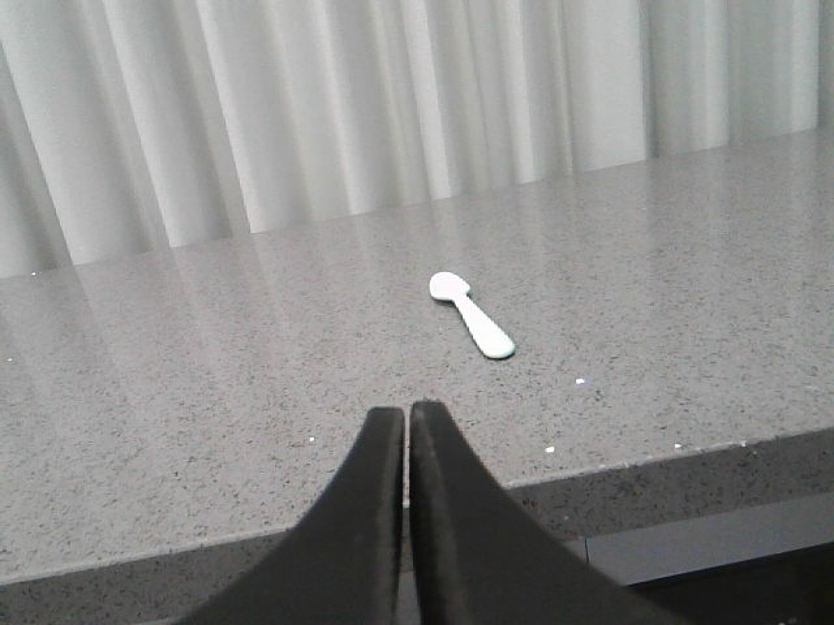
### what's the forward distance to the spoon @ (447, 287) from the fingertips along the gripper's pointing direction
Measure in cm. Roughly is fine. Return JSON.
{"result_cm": 41}

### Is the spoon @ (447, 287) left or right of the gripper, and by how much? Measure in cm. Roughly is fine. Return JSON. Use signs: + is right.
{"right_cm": 5}

